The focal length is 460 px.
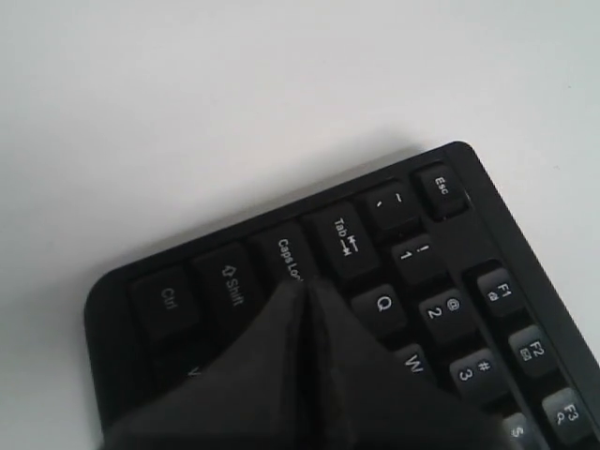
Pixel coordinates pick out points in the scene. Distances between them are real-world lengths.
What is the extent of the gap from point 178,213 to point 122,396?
0.200ft

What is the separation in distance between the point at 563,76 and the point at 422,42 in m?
0.065

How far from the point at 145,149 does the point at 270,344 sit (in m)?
0.113

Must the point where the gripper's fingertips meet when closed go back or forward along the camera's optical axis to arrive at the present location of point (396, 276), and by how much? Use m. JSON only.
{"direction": "forward", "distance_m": 0.025}

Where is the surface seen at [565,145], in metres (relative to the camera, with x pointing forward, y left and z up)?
(0.195, -0.111, 0.026)

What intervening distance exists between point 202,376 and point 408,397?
0.030m

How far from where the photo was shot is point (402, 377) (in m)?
0.070

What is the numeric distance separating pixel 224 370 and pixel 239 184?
10.5 cm

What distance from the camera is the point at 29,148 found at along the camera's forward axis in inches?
6.49

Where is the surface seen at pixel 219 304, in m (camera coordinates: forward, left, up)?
(0.138, 0.024, -0.029)

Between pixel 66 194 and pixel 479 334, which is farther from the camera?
pixel 66 194

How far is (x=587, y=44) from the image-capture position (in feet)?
0.709

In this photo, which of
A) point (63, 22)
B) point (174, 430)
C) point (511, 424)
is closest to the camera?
point (174, 430)

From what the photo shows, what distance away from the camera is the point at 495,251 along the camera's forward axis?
0.152 meters

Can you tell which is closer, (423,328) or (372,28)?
(423,328)

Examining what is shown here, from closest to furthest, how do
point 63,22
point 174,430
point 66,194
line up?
point 174,430
point 66,194
point 63,22

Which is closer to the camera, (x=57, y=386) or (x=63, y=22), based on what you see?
(x=57, y=386)

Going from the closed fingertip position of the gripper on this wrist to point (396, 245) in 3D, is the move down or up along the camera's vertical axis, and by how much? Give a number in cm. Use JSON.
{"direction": "up", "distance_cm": 2.1}

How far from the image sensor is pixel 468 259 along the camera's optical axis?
150mm

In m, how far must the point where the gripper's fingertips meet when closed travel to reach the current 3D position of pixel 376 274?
0.036

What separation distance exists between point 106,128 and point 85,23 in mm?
48

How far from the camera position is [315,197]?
6.13 inches

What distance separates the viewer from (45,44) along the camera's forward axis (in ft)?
0.589

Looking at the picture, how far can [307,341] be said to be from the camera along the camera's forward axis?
10.2 cm

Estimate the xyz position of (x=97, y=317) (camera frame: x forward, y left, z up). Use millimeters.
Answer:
(139, 60, -33)

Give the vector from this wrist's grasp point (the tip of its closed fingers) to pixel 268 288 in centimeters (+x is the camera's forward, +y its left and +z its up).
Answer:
(2.1, 1.1, 0.9)

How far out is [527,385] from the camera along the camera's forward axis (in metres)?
0.137
